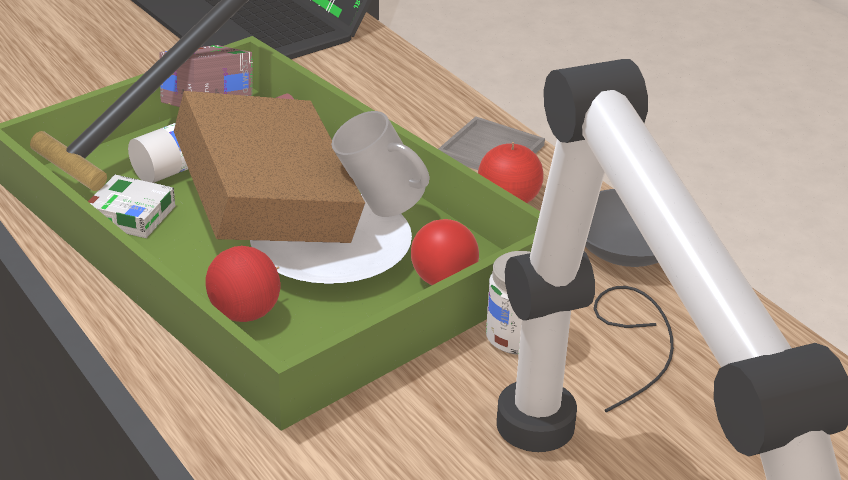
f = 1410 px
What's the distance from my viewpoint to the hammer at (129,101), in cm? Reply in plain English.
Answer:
The camera is separated from the hammer at (129,101) by 174 cm.
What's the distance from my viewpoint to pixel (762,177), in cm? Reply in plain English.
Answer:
The camera is separated from pixel (762,177) by 348 cm.
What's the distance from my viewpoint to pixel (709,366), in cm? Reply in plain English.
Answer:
The camera is separated from pixel (709,366) by 151 cm.
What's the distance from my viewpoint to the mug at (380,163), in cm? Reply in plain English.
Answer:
The camera is separated from the mug at (380,163) by 162 cm.
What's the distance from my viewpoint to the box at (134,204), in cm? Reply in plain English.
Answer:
The camera is separated from the box at (134,204) by 168 cm.
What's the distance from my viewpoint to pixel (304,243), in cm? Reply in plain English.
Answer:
The camera is separated from pixel (304,243) by 167 cm.
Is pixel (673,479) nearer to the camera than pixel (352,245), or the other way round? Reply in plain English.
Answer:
Between pixel (352,245) and pixel (673,479), the one more in the foreground is pixel (673,479).
